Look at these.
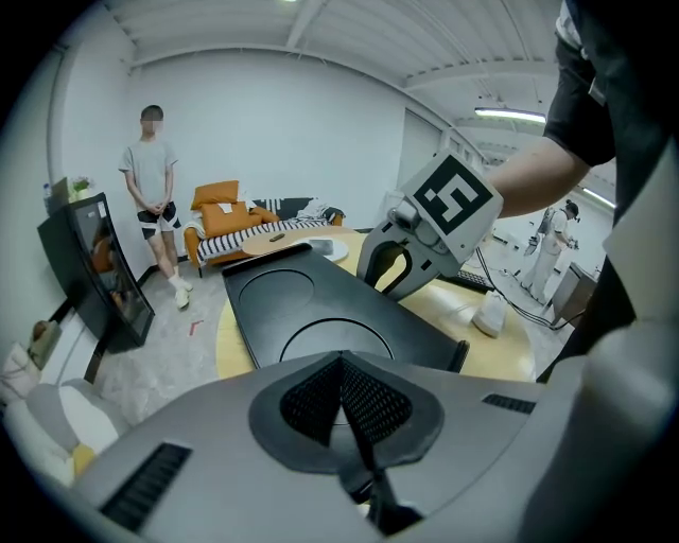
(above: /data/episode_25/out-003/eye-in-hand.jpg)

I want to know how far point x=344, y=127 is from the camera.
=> 1.86 m from the camera.
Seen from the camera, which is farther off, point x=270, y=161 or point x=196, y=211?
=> Point x=270, y=161 is deeper.
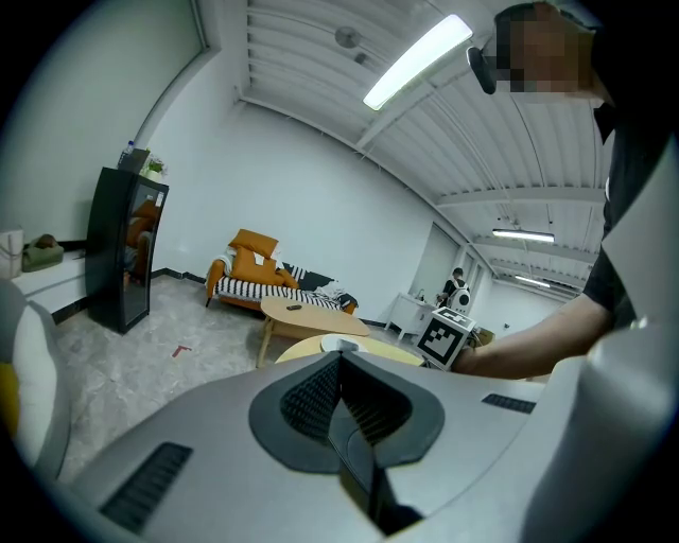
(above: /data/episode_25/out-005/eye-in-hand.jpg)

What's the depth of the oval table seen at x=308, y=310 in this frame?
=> I'd say 1.39 m.
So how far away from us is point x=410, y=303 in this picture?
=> 2.85 m from the camera.
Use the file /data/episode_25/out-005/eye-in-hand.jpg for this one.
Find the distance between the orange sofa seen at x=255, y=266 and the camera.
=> Close to 1.69 m.
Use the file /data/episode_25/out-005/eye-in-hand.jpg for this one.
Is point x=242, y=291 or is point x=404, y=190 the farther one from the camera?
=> Point x=404, y=190 lies farther out.
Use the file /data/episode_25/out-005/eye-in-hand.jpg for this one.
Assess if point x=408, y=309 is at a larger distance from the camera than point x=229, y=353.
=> yes
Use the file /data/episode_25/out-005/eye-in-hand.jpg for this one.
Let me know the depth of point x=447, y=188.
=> About 2.37 m.
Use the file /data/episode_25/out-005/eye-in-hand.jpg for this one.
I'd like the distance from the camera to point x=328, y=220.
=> 2.34 m, roughly.
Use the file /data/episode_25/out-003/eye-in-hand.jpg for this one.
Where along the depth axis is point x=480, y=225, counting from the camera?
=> 0.11 m, roughly.
